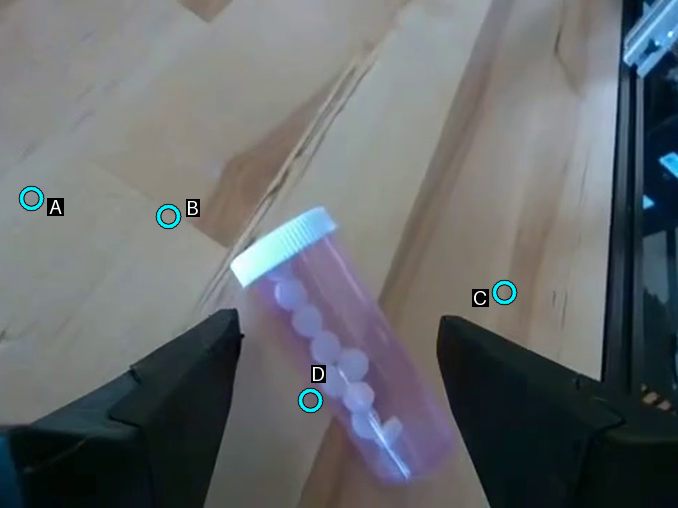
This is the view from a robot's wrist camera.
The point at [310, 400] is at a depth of 11.3cm.
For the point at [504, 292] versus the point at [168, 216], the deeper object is the point at [504, 292].
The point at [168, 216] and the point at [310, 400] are 5.8cm apart.
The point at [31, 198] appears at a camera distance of 9.7cm.
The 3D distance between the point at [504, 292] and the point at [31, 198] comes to 14.4cm.
